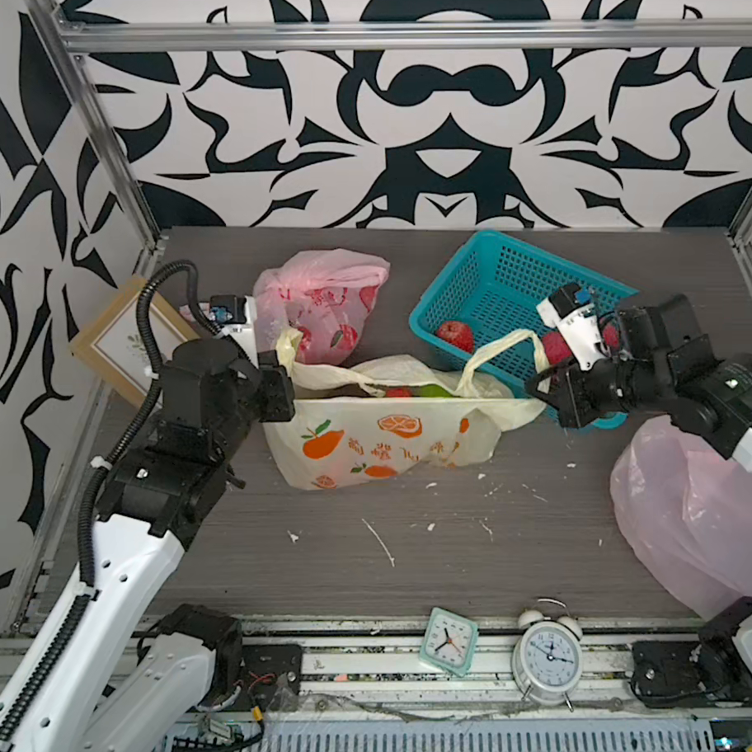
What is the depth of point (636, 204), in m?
1.234
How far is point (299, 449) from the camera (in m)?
0.773
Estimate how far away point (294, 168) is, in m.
1.145
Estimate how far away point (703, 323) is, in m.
1.123
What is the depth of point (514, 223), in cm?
126.7
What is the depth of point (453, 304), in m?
1.065
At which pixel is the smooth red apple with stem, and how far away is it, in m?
(451, 331), 1.009 m
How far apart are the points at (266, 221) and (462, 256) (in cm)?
43.2
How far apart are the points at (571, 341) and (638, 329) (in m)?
0.099
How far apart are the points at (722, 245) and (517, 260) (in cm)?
45.5
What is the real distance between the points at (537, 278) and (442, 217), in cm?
26.5
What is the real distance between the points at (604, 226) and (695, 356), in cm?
72.9
